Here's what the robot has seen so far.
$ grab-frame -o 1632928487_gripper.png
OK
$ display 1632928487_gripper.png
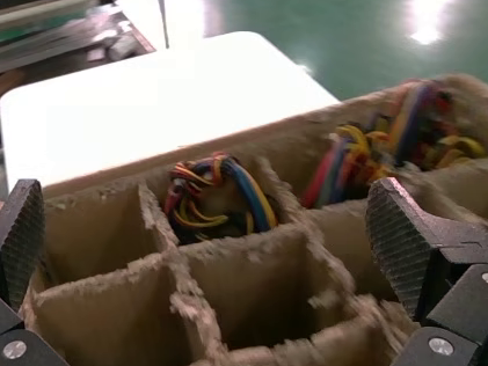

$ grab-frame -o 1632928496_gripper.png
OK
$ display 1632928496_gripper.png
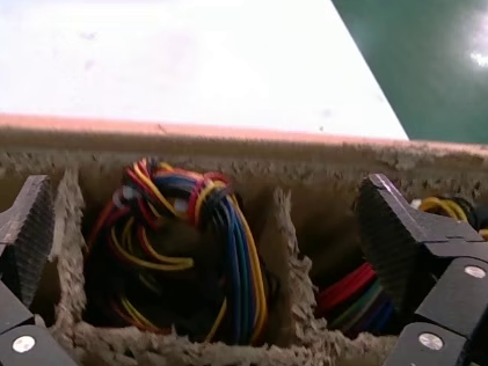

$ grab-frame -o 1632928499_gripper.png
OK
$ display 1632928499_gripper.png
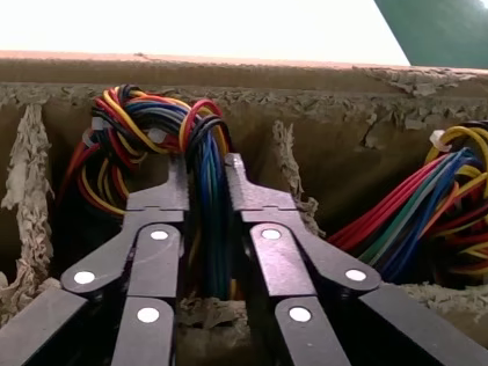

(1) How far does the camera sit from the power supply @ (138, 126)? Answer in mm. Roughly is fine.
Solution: 163 millimetres
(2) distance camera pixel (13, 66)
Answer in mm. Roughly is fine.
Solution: 174 millimetres
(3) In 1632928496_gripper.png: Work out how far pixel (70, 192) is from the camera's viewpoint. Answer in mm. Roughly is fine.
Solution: 199 millimetres
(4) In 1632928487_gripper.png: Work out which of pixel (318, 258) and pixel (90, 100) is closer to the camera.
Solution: pixel (318, 258)
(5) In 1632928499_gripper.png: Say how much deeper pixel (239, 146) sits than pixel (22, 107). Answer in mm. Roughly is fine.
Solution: 31 millimetres
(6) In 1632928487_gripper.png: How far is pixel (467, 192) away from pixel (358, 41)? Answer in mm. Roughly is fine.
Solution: 2286 millimetres
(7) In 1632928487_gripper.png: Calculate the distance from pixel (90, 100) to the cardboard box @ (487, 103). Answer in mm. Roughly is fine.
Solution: 736 millimetres
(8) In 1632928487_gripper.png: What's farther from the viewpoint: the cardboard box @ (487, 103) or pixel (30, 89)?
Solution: pixel (30, 89)
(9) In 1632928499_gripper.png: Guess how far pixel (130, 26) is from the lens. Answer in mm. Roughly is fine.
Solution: 623 millimetres
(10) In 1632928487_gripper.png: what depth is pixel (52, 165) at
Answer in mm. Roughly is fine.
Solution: 817 millimetres
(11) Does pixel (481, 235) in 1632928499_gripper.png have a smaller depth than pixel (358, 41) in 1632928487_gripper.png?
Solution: yes
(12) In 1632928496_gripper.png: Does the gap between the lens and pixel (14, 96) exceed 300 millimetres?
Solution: yes
